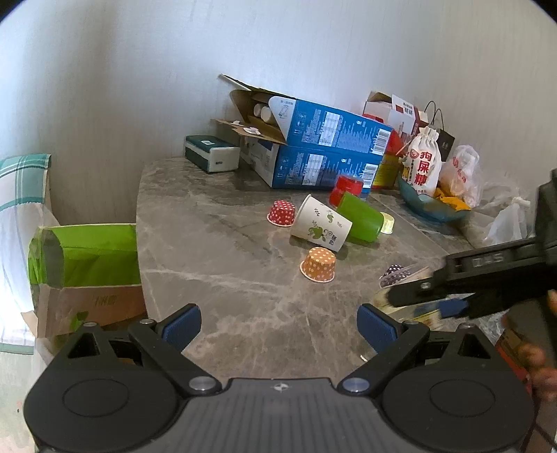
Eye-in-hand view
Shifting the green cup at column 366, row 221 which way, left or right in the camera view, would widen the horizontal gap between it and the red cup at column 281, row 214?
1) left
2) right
2
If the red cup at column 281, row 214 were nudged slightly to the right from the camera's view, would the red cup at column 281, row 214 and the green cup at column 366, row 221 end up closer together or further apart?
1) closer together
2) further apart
1
